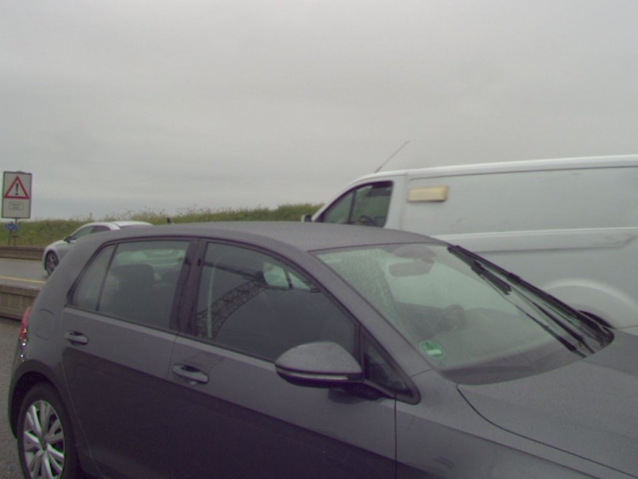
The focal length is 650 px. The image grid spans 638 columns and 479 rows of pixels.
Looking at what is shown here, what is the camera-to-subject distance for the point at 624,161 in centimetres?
507

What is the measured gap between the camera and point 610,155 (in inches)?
202

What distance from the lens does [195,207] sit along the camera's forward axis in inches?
1435

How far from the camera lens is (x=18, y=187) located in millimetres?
28454

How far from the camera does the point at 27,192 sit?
2874 centimetres

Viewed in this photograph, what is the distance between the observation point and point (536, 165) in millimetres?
5507

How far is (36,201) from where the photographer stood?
28.7 meters

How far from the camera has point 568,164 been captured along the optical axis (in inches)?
211

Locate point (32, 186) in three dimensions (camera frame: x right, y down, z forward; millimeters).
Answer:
(-13924, -2517, 31031)

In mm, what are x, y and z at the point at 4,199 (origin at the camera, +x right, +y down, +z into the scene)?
(-13836, -1750, 28045)

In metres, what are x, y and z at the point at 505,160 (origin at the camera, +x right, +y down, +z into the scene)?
(1.56, -0.66, 5.56)

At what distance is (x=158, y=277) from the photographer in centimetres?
447
